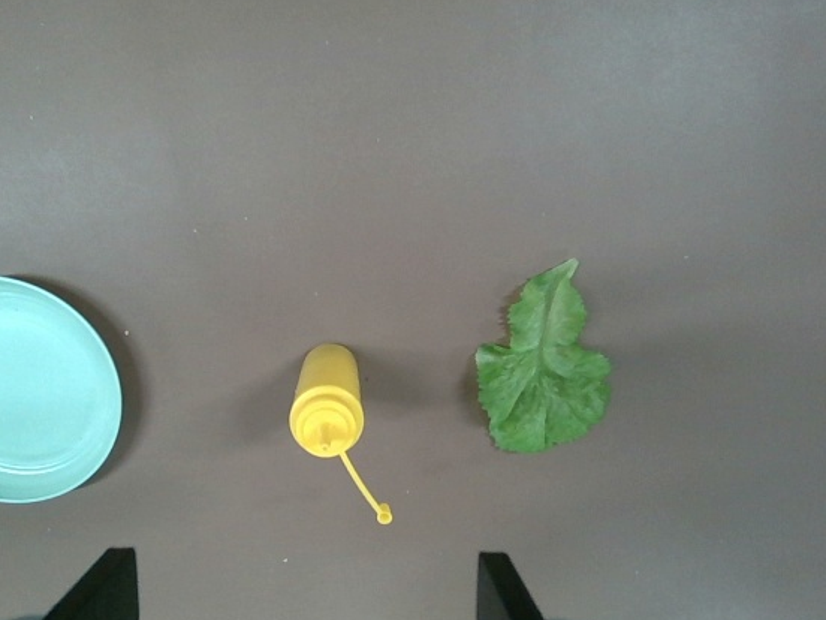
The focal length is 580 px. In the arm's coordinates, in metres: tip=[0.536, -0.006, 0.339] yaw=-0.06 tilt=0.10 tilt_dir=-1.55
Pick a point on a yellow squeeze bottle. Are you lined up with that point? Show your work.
Yellow squeeze bottle: at (325, 411)
Where the gripper would land: (330, 340)
Error right in the picture ≈ -0.002 m
Error up in the picture ≈ -0.016 m
Picture right, in the arm's axes = (cos(yaw), sin(yaw)) = (cos(-0.06), sin(-0.06)) = (0.998, -0.060)
Picture up, in the arm's axes = (-sin(yaw), cos(yaw)) = (0.060, 0.998)
Move = error right · picture right + error up · picture up = -0.002 · (0.998, -0.060) + (-0.016) · (0.060, 0.998) = (-0.003, -0.016) m
Goal = tip + move = (0.536, -0.006) + (-0.003, -0.016) = (0.533, -0.022) m
Distance to move = √((-0.003)² + (-0.016)²) = 0.016 m
Lined up (within 0.02 m)? 0.016 < 0.02, so yes
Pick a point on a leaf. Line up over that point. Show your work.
Leaf: at (545, 390)
Where the gripper would land: (330, 340)
Error right in the picture ≈ 0.184 m
Error up in the picture ≈ -0.046 m
Picture right, in the arm's axes = (cos(yaw), sin(yaw)) = (cos(-0.06), sin(-0.06)) = (0.998, -0.060)
Picture up, in the arm's axes = (-sin(yaw), cos(yaw)) = (0.060, 0.998)
Move = error right · picture right + error up · picture up = 0.184 · (0.998, -0.060) + (-0.046) · (0.060, 0.998) = (0.181, -0.057) m
Goal = tip + move = (0.536, -0.006) + (0.181, -0.057) = (0.717, -0.063) m
Distance to move = √(0.181² + (-0.057)²) = 0.190 m
Lined up before the move (within 0.02 m)? 0.190 ≥ 0.02, so no
